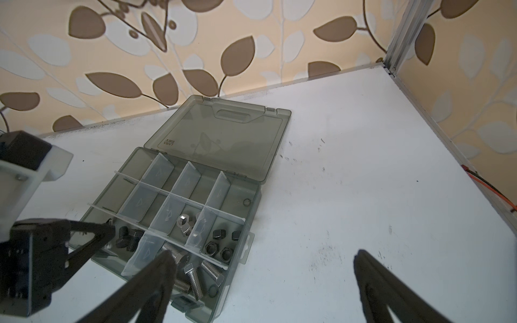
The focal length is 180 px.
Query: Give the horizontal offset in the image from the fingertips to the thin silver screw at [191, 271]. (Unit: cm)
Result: Roughly 11.4 centimeters left for the thin silver screw at [191, 271].
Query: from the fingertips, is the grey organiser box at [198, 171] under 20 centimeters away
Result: no
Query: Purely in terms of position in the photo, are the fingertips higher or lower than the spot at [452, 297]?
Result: In the photo, the fingertips appear higher than the spot at [452, 297].
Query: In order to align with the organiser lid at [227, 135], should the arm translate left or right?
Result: The organiser lid at [227, 135]? left.
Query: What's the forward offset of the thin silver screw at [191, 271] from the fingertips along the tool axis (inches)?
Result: Still 4.7 inches.
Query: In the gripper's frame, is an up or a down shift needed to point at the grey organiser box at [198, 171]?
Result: For pointing at the grey organiser box at [198, 171], the required vertical shift in the gripper frame is down.
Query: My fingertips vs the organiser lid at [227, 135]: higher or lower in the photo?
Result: The fingertips are lower in the photo.
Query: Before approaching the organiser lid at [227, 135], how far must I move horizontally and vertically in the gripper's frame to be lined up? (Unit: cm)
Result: The sideways and vertical offset from the gripper's axis to the organiser lid at [227, 135] is 8.7 centimeters left and 6.7 centimeters down.
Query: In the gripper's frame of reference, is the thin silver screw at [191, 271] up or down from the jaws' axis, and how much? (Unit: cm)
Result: The TCP, moving up or down in the gripper's frame to center on the thin silver screw at [191, 271], needs to go 19.4 centimeters down.
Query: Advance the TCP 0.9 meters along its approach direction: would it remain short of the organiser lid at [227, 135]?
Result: no
